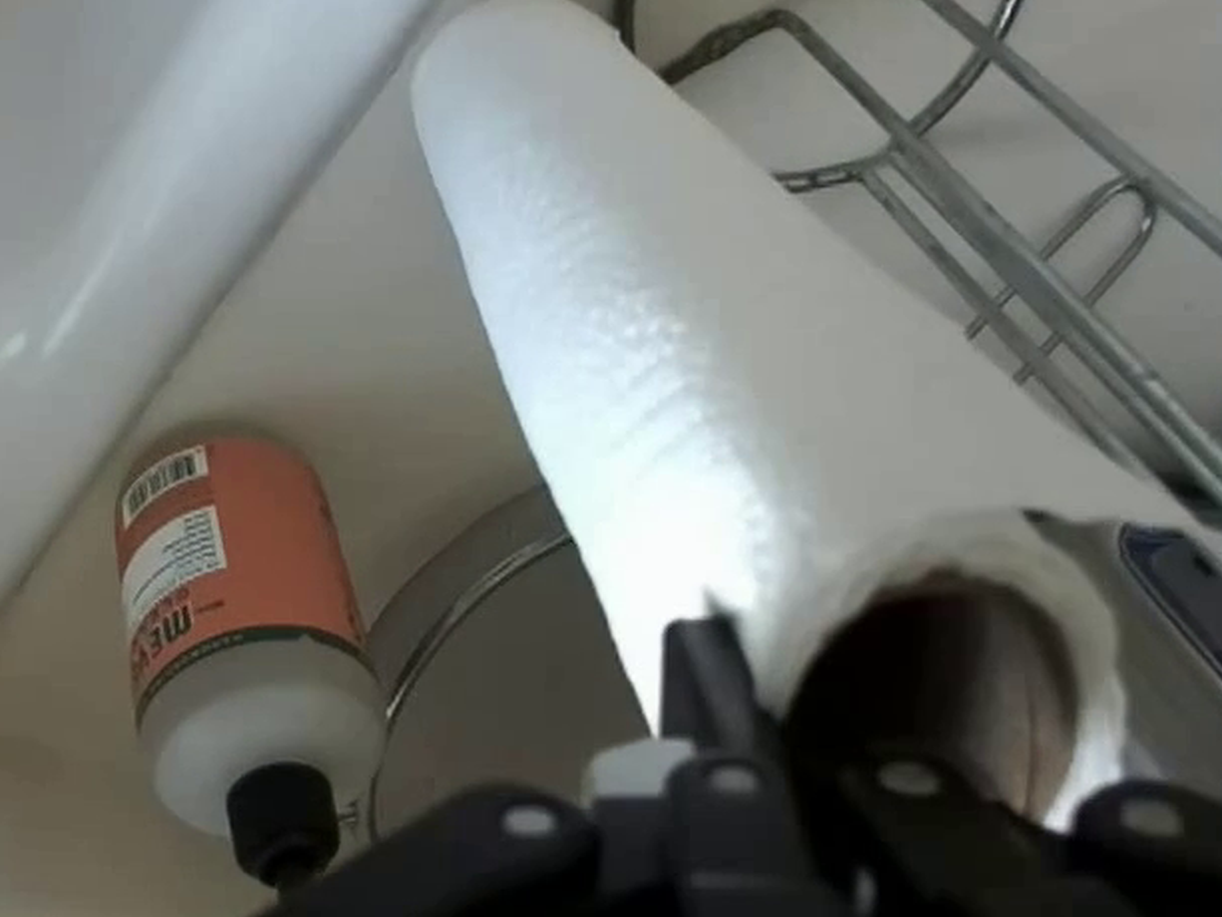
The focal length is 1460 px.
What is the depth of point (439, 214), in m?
0.42
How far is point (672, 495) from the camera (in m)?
0.17
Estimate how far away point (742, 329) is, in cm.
18.0
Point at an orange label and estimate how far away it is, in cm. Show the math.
Pixel: (222, 521)
Edges: (122, 586), (334, 533)
Size in the image = sqrt((334 - 122)^2 + (586 - 533)^2) = 219 px
True size ≈ 6.2 cm
Distance = focal length * true size / size in the image = 1460 * 6.2 / 219 = 41.3 cm
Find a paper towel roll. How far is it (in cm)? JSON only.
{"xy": [798, 461], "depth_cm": 15.8}
